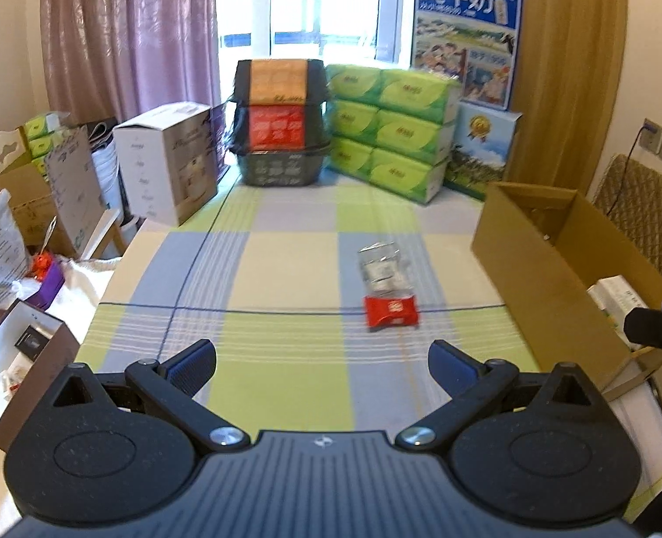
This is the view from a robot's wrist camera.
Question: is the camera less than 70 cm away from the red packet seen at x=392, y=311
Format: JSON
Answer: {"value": true}

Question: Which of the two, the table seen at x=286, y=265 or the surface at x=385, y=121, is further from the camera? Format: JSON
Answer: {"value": "surface at x=385, y=121"}

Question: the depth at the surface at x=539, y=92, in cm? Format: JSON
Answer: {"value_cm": 63.2}

